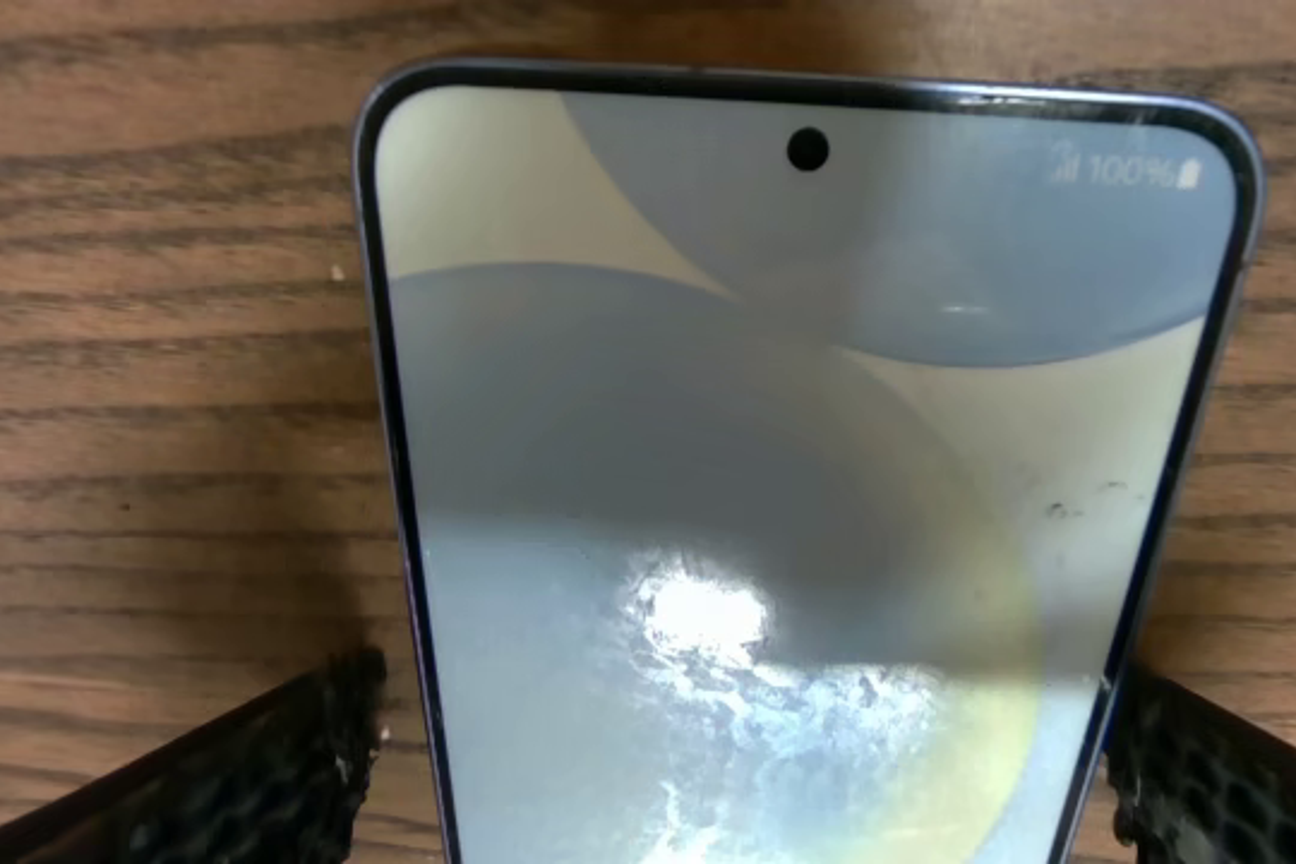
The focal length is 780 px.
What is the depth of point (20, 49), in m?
0.069
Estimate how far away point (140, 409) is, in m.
0.083
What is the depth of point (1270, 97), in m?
0.069
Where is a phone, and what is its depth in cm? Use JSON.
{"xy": [800, 320], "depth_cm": 7.2}
